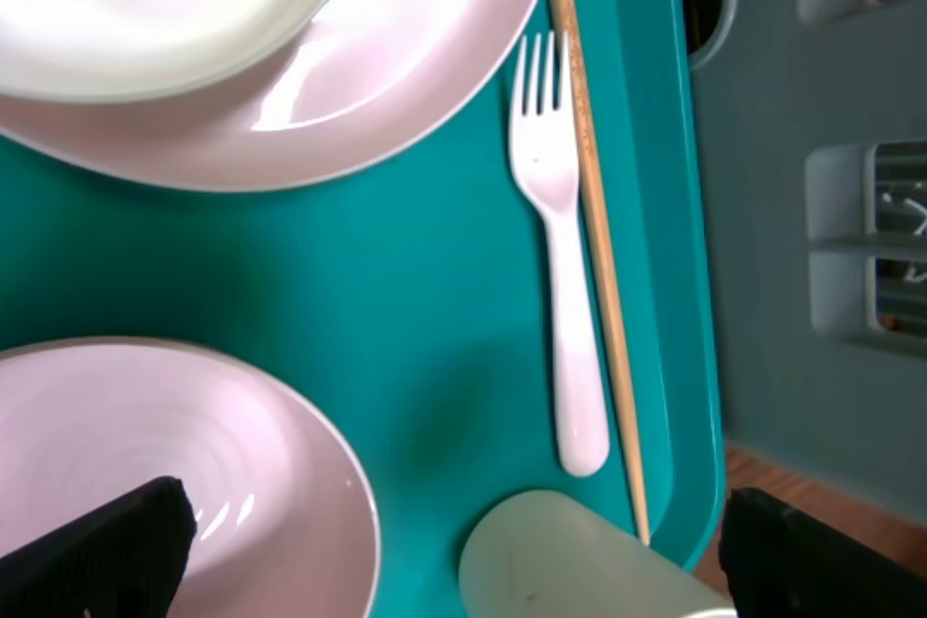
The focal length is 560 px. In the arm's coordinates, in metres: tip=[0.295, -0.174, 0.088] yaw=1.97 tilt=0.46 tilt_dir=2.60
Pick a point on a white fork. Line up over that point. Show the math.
White fork: at (543, 122)
Spot straight below the gripper: (348, 360)
Error right in the image ~ 0.066 m
Error up in the image ~ 0.076 m
Image right, in the arm's axes = (cos(yaw), sin(yaw)) = (cos(1.97), sin(1.97)) = (-0.389, 0.921)
Image up, in the arm's axes = (-sin(yaw), cos(yaw)) = (-0.921, -0.389)
Move = error right * image right + error up * image up = 0.066 * (-0.389, 0.921) + 0.076 * (-0.921, -0.389) = (-0.096, 0.031) m
Target = tip + move = (0.295, -0.174) + (-0.096, 0.031) = (0.199, -0.143) m
Length of the move = sqrt((-0.096)**2 + 0.031**2) = 0.101 m
Lined up before the move (within 0.02 m)? 0.101 >= 0.02, so no
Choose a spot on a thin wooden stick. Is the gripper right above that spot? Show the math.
Thin wooden stick: at (630, 443)
Spot straight below the gripper: (348, 360)
Error right in the image ~ 0.114 m
Error up in the image ~ -0.046 m
Image right, in the arm's axes = (cos(yaw), sin(yaw)) = (cos(1.97), sin(1.97)) = (-0.389, 0.921)
Image up, in the arm's axes = (-sin(yaw), cos(yaw)) = (-0.921, -0.389)
Move = error right * image right + error up * image up = 0.114 * (-0.389, 0.921) + (-0.046) * (-0.921, -0.389) = (-0.002, 0.123) m
Target = tip + move = (0.295, -0.174) + (-0.002, 0.123) = (0.293, -0.051) m
Length of the move = sqrt((-0.002)**2 + 0.123**2) = 0.123 m
Lined up (within 0.02 m)? 0.123 >= 0.02, so no
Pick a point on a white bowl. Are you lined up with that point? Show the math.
White bowl: at (88, 50)
Spot straight below the gripper: (348, 360)
Error right in the image ~ -0.062 m
Error up in the image ~ 0.087 m
Image right, in the arm's axes = (cos(yaw), sin(yaw)) = (cos(1.97), sin(1.97)) = (-0.389, 0.921)
Image up, in the arm's axes = (-sin(yaw), cos(yaw)) = (-0.921, -0.389)
Move = error right * image right + error up * image up = -0.062 * (-0.389, 0.921) + 0.087 * (-0.921, -0.389) = (-0.056, -0.091) m
Target = tip + move = (0.295, -0.174) + (-0.056, -0.091) = (0.239, -0.265) m
Length of the move = sqrt((-0.056)**2 + (-0.091)**2) = 0.107 m
Lined up (within 0.02 m)? 0.107 >= 0.02, so no
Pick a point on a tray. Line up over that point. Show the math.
Tray: at (363, 280)
Spot straight below the gripper: (348, 360)
Error right in the image ~ 0.005 m
Error up in the image ~ 0.026 m
Image right, in the arm's axes = (cos(yaw), sin(yaw)) = (cos(1.97), sin(1.97)) = (-0.389, 0.921)
Image up, in the arm's axes = (-sin(yaw), cos(yaw)) = (-0.921, -0.389)
Move = error right * image right + error up * image up = 0.005 * (-0.389, 0.921) + 0.026 * (-0.921, -0.389) = (-0.026, -0.006) m
Target = tip + move = (0.295, -0.174) + (-0.026, -0.006) = (0.269, -0.180) m
Length of the move = sqrt((-0.026)**2 + (-0.006)**2) = 0.027 m
Lined up before the move (within 0.02 m)? 0.027 >= 0.02, so no
